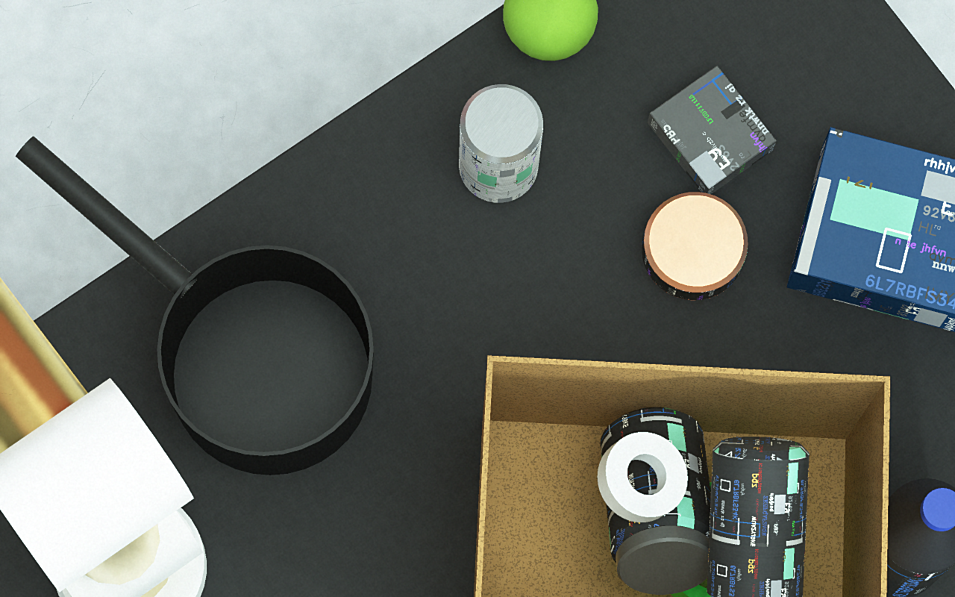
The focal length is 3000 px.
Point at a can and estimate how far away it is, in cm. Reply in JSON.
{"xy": [500, 142], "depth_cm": 237.5}
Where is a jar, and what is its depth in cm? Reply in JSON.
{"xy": [677, 533], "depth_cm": 226.8}
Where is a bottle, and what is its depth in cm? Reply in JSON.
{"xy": [919, 536], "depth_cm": 223.6}
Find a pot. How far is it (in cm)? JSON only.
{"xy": [245, 340], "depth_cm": 245.4}
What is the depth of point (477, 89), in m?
2.513
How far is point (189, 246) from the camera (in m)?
2.476
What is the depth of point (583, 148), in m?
2.502
